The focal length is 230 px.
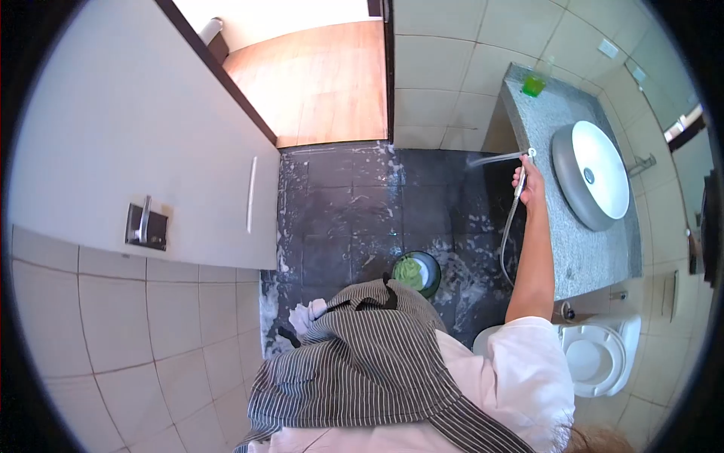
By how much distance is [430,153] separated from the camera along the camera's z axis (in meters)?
1.44

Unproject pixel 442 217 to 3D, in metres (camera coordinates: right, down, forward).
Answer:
(0.465, -0.066, 1.355)

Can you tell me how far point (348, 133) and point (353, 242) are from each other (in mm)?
743

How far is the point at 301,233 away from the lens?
4.605ft

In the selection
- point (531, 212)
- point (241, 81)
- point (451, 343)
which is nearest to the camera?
point (451, 343)

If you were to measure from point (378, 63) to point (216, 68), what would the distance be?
140.7 centimetres

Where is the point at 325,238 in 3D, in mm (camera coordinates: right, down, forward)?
(-235, 60, 1359)

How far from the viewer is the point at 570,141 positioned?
52.2cm

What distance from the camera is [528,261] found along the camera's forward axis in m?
0.36

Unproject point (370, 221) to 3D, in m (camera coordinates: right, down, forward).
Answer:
(0.030, -0.043, 1.383)

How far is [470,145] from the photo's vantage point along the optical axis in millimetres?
1311

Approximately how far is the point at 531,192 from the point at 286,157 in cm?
153.8

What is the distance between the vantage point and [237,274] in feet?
3.75

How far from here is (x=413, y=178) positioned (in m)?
1.41

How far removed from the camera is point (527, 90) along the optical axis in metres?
0.69

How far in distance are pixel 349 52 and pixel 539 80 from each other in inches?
69.56

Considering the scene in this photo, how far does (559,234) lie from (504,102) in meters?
0.61

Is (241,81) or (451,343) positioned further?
(241,81)

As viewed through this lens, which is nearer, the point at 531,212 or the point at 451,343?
the point at 451,343

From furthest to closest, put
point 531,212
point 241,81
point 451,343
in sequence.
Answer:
point 241,81, point 531,212, point 451,343

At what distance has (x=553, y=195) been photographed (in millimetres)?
616

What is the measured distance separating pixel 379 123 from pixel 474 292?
1280 mm
